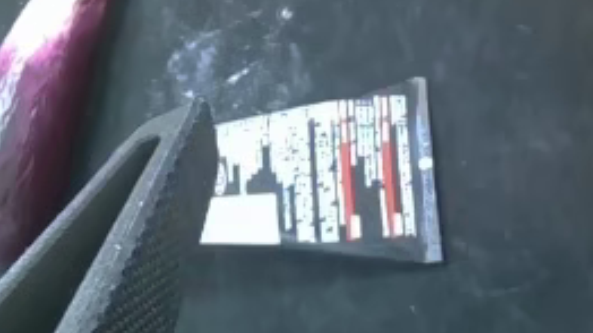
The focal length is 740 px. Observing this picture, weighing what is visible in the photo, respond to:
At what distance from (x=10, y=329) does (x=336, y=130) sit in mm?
217

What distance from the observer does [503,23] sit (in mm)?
293

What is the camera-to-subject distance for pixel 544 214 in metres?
0.273

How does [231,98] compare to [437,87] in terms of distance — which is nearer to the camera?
[437,87]

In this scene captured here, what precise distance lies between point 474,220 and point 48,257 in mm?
213

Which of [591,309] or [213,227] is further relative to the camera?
[213,227]

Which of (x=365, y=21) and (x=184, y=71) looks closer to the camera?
(x=365, y=21)

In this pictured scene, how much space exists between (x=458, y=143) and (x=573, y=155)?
1.85 inches

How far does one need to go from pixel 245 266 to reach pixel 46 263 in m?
0.234

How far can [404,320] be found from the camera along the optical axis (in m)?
0.292

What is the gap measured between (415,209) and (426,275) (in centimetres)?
2.7

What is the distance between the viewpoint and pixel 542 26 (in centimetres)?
28.6

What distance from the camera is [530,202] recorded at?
276mm

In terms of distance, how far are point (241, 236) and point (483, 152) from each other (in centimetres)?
10.1

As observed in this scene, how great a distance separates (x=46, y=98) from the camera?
1.173 ft

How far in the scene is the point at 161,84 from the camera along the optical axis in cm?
36.6

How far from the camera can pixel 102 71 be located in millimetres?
384

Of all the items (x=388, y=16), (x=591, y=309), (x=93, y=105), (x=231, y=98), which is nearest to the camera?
(x=591, y=309)

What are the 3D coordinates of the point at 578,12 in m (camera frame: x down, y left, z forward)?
(-0.062, -0.112, 0.280)

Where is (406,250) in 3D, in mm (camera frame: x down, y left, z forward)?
(33, -44, 290)

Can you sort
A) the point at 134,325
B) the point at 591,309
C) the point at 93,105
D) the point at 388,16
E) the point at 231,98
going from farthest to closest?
the point at 93,105
the point at 231,98
the point at 388,16
the point at 591,309
the point at 134,325

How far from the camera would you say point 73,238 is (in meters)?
0.101

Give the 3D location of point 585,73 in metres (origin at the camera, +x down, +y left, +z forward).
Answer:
(-0.037, -0.113, 0.274)
